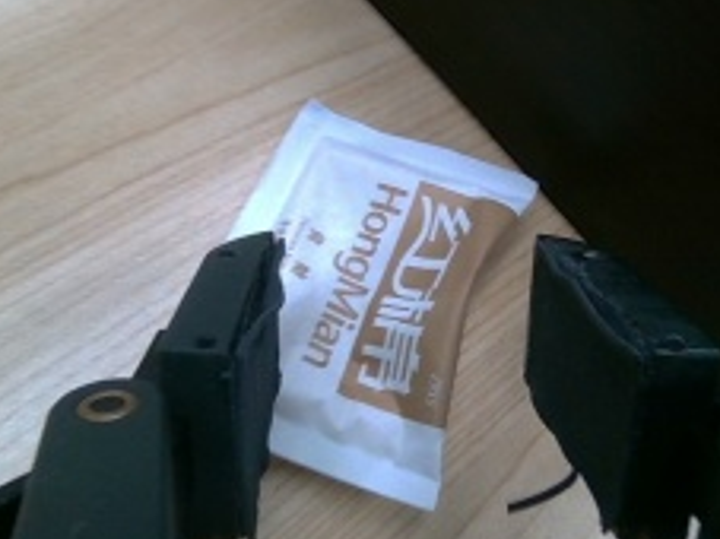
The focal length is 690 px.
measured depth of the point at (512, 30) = 0.13 meters
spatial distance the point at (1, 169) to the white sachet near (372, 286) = 0.07 meters
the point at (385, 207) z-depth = 0.13 meters
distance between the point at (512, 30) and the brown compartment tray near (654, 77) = 0.03 meters
